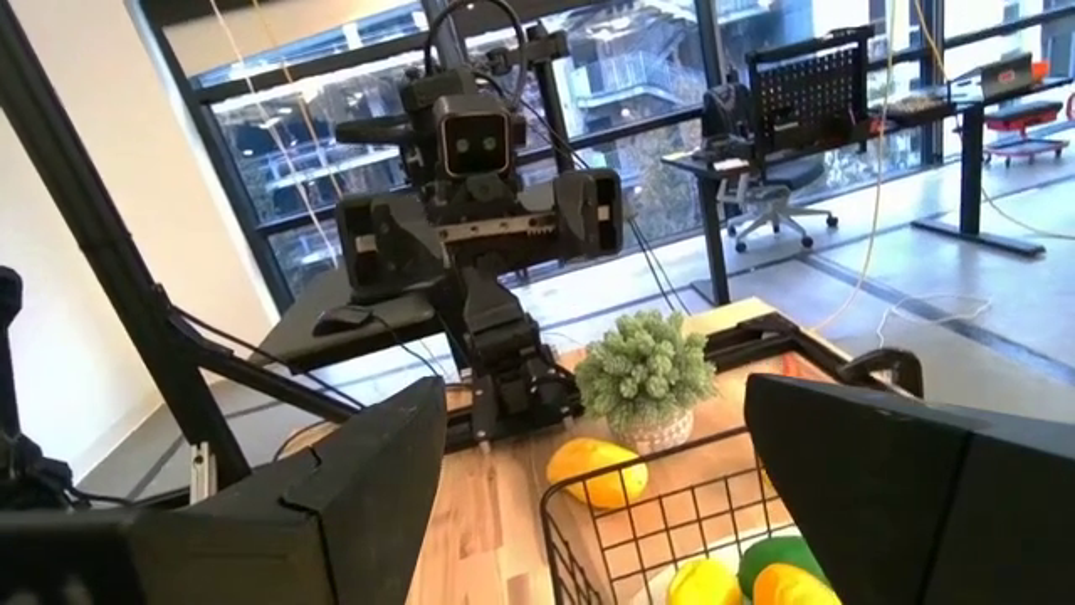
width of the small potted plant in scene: 12.8 cm
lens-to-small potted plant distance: 52.9 cm
